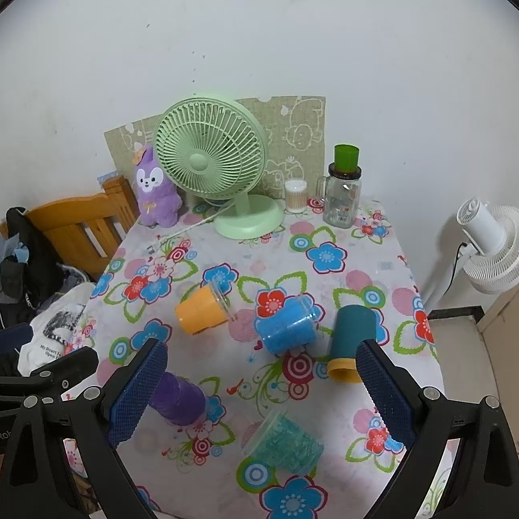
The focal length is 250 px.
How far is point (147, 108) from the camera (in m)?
0.479
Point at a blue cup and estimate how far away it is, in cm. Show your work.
Location: (289, 325)
Edges: (281, 308), (302, 346)
Apparent size = sqrt((302 - 281)^2 + (346 - 308)^2) = 43 px
Actual size: about 6.3 cm
Distance from the camera = focal length * actual size / apparent size = 250 * 6.3 / 43 = 36.6 cm
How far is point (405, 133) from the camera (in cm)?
48.0
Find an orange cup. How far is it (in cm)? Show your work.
Location: (202, 310)
Edges: (190, 296), (208, 328)
Apparent size = sqrt((208 - 190)^2 + (328 - 296)^2) = 37 px
Actual size: about 6.0 cm
Distance from the camera = focal length * actual size / apparent size = 250 * 6.0 / 37 = 40.5 cm
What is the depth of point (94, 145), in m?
0.544
